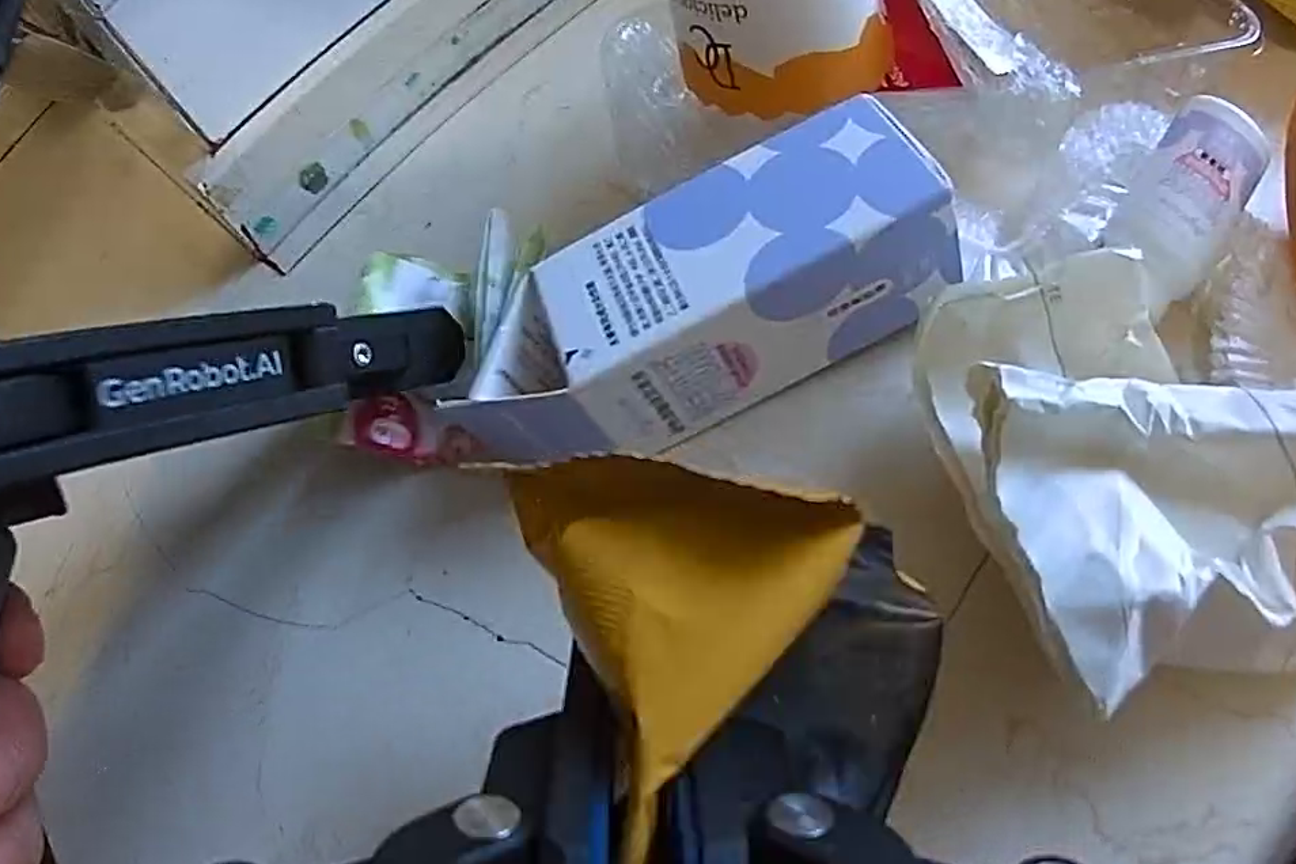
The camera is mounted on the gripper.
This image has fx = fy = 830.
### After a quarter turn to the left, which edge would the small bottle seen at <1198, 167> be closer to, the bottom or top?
top

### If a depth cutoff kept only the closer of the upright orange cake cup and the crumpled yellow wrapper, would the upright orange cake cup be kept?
no

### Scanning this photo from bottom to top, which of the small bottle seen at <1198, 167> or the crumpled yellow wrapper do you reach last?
the small bottle

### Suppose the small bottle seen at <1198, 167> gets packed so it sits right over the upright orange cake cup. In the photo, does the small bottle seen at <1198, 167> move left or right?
left

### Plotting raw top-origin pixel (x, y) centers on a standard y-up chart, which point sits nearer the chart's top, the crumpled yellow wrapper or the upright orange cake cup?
the crumpled yellow wrapper

